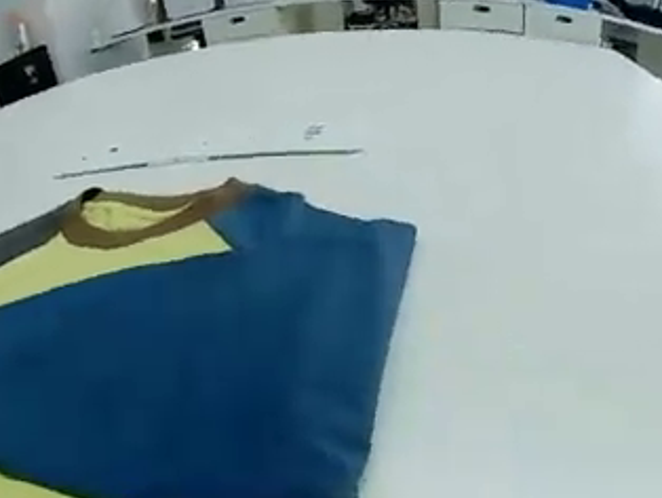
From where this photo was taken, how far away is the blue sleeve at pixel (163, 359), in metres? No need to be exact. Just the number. 0.16
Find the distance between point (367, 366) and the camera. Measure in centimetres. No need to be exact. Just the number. 15
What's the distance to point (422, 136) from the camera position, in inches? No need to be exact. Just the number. 13
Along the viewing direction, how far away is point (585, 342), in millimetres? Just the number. 158
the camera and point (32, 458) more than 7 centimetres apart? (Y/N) Y
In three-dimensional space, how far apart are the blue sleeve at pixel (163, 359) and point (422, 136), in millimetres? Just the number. 256
